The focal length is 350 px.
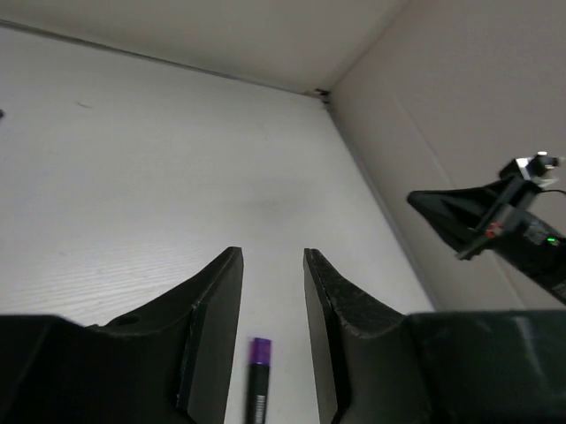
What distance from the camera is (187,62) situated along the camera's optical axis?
65.5 cm

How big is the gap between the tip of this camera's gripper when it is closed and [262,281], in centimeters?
36.4

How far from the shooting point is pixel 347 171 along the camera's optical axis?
31.27 inches

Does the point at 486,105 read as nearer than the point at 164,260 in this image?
No

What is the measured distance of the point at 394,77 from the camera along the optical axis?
83.1cm

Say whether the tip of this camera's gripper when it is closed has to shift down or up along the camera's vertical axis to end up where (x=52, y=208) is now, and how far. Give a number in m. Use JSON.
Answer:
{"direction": "up", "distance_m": 0.025}

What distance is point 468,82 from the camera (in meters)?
0.71

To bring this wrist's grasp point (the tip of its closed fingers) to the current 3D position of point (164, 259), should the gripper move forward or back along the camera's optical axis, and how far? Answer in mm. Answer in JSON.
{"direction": "forward", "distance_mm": 282}

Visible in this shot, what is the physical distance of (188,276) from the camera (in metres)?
0.44

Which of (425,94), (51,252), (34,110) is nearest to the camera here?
(51,252)

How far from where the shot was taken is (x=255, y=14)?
2.036 ft

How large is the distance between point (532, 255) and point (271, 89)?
611mm

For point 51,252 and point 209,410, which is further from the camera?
point 51,252

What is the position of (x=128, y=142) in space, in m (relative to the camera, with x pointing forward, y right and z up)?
(0.484, -0.221, 0.105)

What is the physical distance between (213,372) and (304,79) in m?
0.85

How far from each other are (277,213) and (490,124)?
47.5 centimetres

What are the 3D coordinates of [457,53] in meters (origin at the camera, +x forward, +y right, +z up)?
(0.721, 0.362, 0.344)

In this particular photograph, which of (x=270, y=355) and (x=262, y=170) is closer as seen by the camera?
(x=270, y=355)

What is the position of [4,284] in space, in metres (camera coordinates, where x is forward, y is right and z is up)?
(0.325, -0.267, -0.065)

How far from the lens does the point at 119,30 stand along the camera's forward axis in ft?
1.80

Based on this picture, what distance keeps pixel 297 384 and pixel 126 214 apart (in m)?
0.31

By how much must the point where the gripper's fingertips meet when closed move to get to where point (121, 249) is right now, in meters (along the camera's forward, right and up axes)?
(0.256, -0.187, -0.022)

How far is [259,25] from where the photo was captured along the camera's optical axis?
0.65 meters

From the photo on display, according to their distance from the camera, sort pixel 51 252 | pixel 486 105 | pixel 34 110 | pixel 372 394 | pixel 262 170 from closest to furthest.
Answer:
pixel 372 394
pixel 51 252
pixel 34 110
pixel 262 170
pixel 486 105

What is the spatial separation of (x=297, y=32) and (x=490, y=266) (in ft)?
2.07

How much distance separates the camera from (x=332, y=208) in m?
0.69

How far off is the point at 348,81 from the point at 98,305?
818 millimetres
